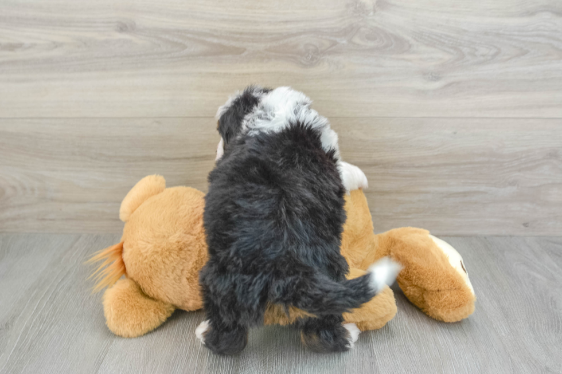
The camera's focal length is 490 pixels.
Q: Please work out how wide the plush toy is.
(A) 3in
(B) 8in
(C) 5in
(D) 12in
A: (B)
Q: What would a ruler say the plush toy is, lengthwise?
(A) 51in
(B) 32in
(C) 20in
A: (C)
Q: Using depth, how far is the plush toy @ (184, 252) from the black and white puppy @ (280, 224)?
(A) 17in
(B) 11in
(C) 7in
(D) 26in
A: (C)
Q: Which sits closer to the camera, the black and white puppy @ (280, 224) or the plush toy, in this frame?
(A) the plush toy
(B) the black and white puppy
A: (B)
